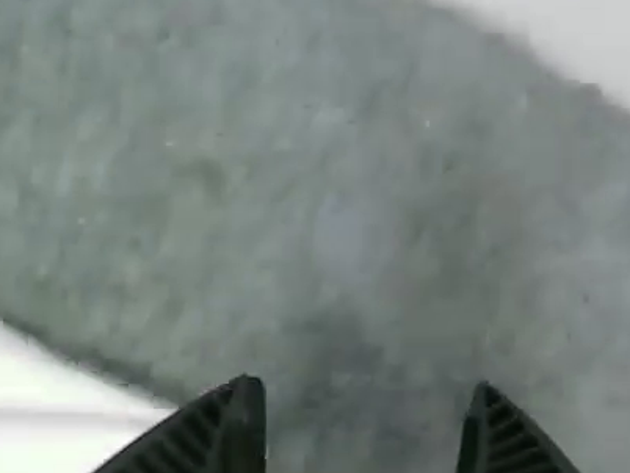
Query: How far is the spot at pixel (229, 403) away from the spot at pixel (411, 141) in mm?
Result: around 131 millimetres
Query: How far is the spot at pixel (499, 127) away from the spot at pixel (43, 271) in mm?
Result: around 153 millimetres
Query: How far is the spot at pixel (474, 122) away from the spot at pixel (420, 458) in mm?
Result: around 112 millimetres
